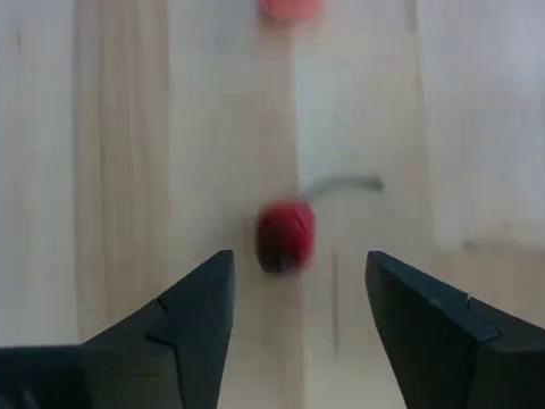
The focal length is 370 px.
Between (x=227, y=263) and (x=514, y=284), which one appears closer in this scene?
(x=227, y=263)

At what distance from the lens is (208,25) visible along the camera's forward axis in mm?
131

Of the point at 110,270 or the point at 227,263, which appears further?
the point at 110,270

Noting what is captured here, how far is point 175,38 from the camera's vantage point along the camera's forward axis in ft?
0.426

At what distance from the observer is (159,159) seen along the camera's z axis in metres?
0.125

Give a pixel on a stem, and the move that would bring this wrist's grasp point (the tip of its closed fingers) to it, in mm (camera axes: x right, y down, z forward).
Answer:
[343, 182], offset (13, -26, 17)

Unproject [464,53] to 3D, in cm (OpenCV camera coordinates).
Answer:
(6.9, -5.4, 13.2)

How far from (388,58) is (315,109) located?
0.033 m

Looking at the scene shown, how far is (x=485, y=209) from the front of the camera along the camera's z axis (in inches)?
4.96

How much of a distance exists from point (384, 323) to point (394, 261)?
0.016 meters

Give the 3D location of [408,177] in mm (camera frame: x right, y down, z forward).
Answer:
(46, -9, 126)

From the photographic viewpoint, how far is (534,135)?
0.424 feet

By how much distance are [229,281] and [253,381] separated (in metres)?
0.046

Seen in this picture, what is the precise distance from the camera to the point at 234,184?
0.125m

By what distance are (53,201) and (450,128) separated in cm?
13.7

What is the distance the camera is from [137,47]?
0.129 meters

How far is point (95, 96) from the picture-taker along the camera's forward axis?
127 mm
